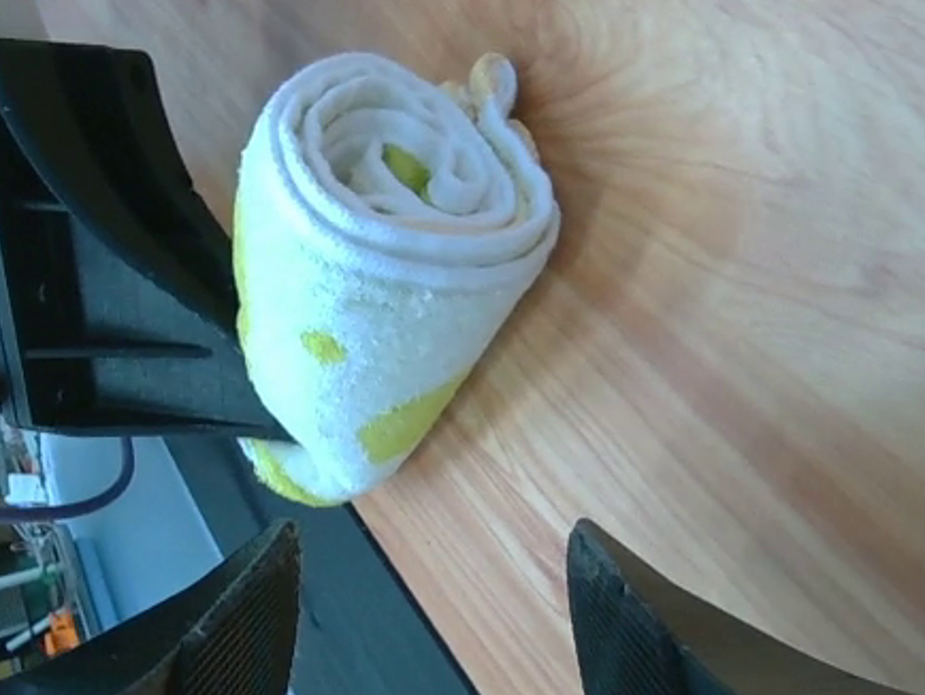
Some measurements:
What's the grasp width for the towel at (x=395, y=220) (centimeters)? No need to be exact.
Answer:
6 cm
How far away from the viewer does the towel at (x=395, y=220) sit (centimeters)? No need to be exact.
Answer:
15 cm
